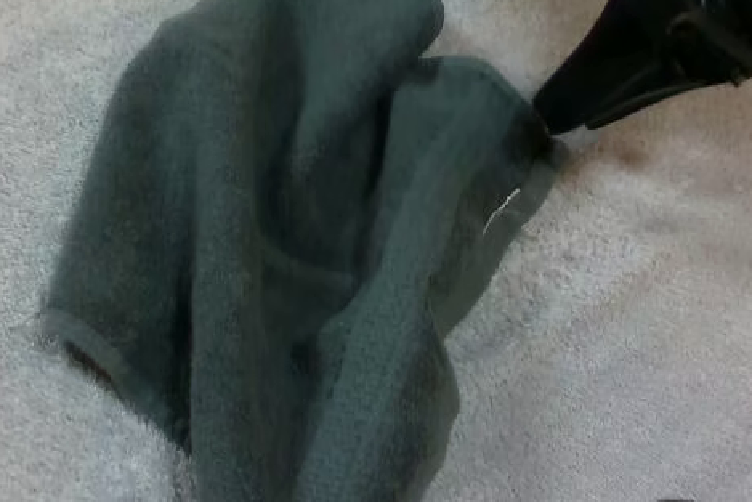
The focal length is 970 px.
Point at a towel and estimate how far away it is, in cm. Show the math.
Pixel: (307, 193)
Edges: (79, 199), (441, 340)
Apparent size = √((441 − 79)² + (340 − 199)²) = 388 px
Actual size ≈ 15.4 cm
Depth = focal length × actual size / apparent size = 970 × 15.4 / 388 = 38.5 cm
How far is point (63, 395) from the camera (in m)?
0.351
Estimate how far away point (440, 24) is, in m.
0.481
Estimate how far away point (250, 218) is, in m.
0.394
